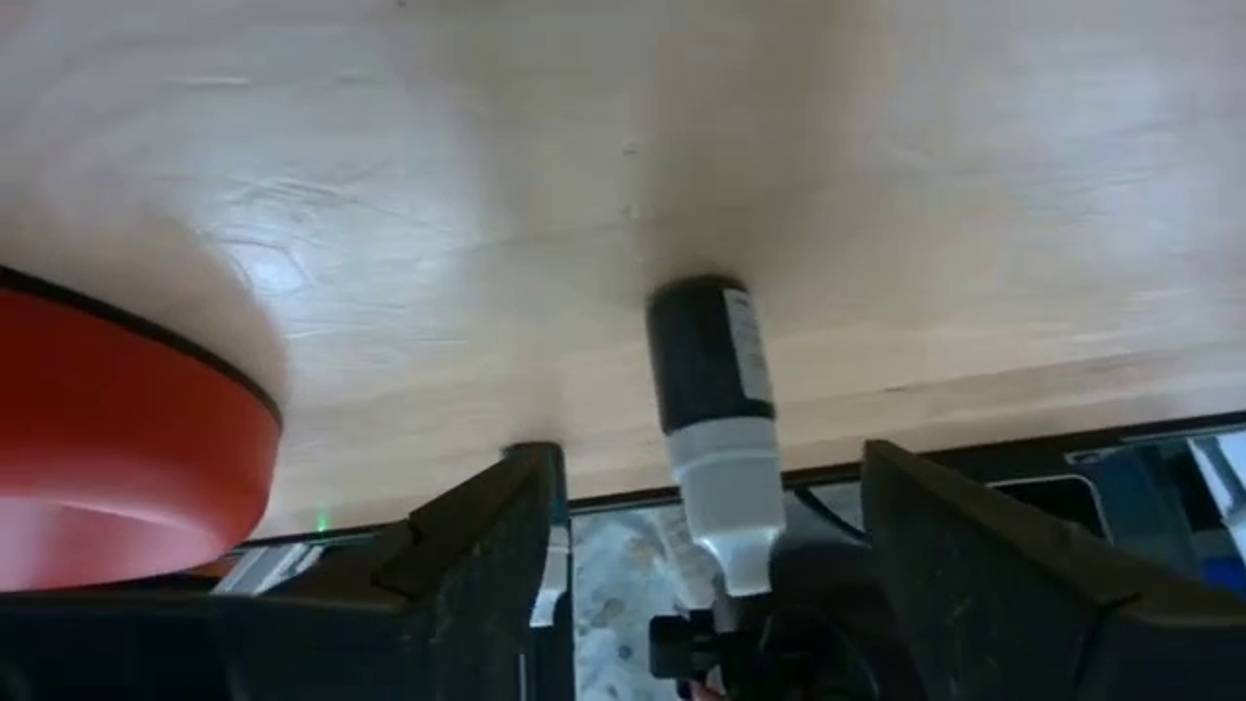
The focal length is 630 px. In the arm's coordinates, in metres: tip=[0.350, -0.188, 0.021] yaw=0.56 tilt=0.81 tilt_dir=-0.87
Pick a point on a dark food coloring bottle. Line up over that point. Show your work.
Dark food coloring bottle: pixel (705, 380)
Spot straight below the gripper: (660, 328)
Gap right in the picture ≈ 0.003 m
Gap up in the picture ≈ 0.020 m (measured parallel to the ground, though from here the point appears below the landing spot)
Picture right, in the arm's axes = (cos(yaw), sin(yaw)) = (cos(0.56), sin(0.56)) = (0.847, 0.531)
Picture up, in the arm's axes = (-sin(yaw), cos(yaw)) = (-0.531, 0.847)
Move = gap right × picture right + gap up × picture up = 0.003 × (0.847, 0.531) + 0.020 × (-0.531, 0.847) = (-0.008, 0.019) m
Target = tip + move = (0.350, -0.188) + (-0.008, 0.019) = (0.342, -0.169) m
Length of the move = √((-0.008)² + 0.019²) = 0.021 m
Lined up before moving (within 0.02 m)? 0.021 ≥ 0.02, so no
